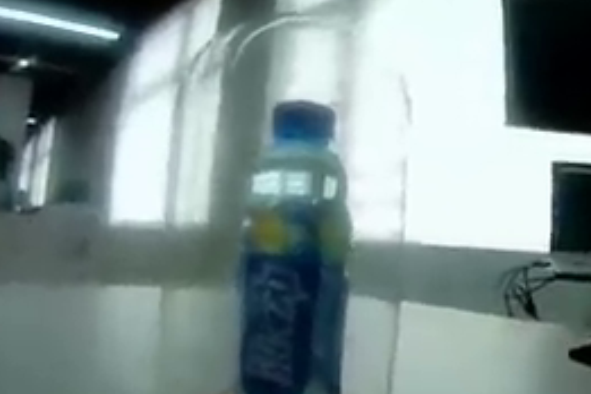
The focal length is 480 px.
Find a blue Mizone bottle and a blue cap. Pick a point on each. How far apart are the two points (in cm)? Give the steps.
Blue Mizone bottle: at (297, 213), depth: about 26.9 cm
Blue cap: at (302, 121), depth: about 28.3 cm
Gap in the image plane: about 5.8 cm
Depth gap = 28.3 - 26.9 = 1.4 cm
Distance = sqrt(gap in the image plane^2 + depth gap^2) = sqrt(5.8^2 + 1.4^2) = 6.0 cm
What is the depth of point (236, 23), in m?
2.790
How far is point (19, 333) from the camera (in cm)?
50.5
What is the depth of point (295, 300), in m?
0.269
